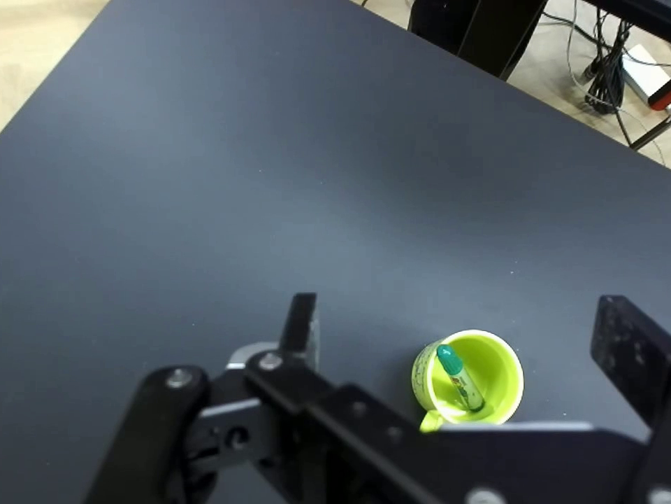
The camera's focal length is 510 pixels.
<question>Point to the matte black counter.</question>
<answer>(303, 202)</answer>
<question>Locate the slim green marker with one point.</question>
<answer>(461, 379)</answer>
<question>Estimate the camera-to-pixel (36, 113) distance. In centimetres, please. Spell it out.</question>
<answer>sixty centimetres</answer>
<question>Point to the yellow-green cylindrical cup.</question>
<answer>(498, 372)</answer>
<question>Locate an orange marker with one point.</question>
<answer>no orange marker in view</answer>
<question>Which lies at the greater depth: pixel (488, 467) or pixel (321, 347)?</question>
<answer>pixel (321, 347)</answer>
